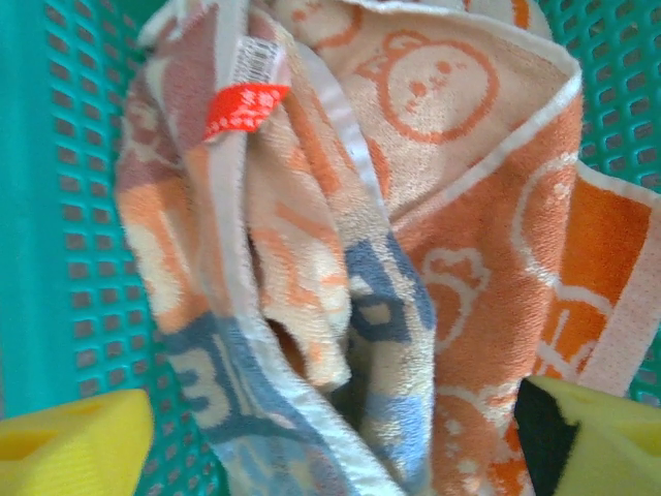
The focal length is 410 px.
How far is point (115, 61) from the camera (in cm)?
17.3
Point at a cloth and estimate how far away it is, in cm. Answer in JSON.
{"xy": [292, 227], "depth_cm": 12.9}
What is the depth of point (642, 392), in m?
0.163
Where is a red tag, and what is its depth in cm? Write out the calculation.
Position in the image: (242, 105)
Opposite edges: (241, 84), (250, 131)
Span in pixels = √((250 - 241)² + (131 - 84)²) = 48 px
Real span ≈ 1.6 cm
Distance from the camera = focal length · real span / span in pixels = 410 · 1.6 / 48 = 13.7 cm
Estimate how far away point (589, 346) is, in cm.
17.3
